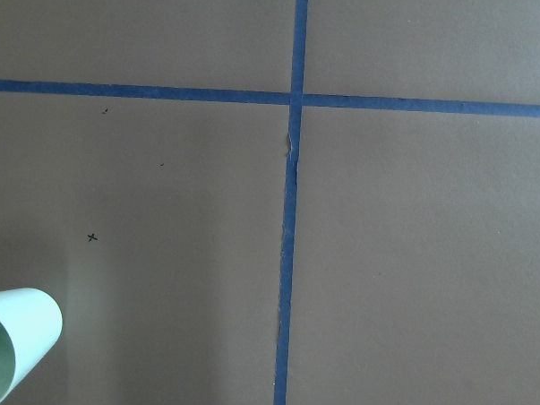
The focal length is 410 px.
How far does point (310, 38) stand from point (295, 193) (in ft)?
0.43

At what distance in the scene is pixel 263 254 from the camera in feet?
1.14

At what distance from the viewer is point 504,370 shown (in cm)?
35.2

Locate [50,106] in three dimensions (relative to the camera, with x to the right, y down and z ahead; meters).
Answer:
(-0.183, -0.080, 0.344)

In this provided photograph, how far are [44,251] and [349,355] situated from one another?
272 millimetres

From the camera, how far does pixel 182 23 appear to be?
34.3cm

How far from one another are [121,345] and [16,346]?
0.311 ft

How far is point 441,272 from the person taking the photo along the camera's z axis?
0.35 m

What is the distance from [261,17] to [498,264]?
28.7cm

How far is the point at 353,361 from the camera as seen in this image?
0.35 meters

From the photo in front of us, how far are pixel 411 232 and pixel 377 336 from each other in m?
0.09

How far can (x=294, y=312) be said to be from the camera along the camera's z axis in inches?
13.76

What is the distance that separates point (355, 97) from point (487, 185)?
134mm

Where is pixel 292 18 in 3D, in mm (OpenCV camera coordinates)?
(19, -152, 344)

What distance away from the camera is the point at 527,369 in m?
0.35

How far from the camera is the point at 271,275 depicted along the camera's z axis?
349mm

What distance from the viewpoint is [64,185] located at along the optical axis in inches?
13.59

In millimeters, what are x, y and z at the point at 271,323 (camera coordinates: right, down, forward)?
(1, 102, 349)
